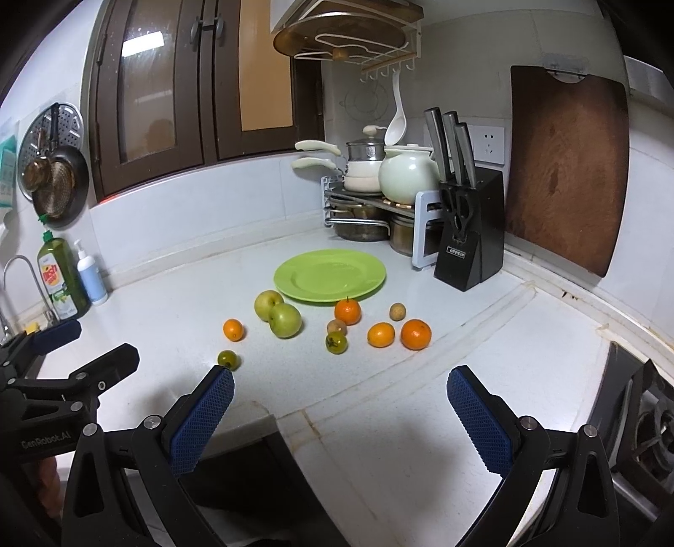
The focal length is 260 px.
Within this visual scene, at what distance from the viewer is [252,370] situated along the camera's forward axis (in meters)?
0.318

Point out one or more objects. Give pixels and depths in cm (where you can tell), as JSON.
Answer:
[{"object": "black knife block", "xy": [470, 235], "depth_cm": 42.2}, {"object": "green plate", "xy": [330, 276], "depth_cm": 52.7}, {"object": "stove", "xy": [640, 420]}]

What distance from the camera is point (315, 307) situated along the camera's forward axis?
441 millimetres

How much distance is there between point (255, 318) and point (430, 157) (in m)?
0.457

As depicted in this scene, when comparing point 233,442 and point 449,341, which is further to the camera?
point 449,341

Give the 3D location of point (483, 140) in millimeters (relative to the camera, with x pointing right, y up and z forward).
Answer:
(332, 347, 468)

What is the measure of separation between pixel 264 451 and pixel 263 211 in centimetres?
64.6

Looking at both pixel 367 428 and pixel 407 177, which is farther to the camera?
pixel 407 177

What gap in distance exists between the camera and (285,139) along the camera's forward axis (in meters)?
0.711

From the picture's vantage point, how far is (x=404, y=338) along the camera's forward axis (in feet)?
1.108

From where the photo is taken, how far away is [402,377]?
0.301 m

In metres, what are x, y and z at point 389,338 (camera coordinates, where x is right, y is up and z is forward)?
(0.064, -0.066, 0.338)

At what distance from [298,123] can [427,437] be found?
86.9 cm

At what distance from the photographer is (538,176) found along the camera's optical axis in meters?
0.370

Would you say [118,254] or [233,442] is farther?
[118,254]

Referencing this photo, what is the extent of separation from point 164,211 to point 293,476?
68.8 cm

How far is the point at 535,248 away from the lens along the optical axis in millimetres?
456

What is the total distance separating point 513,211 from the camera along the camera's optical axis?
45.0 cm
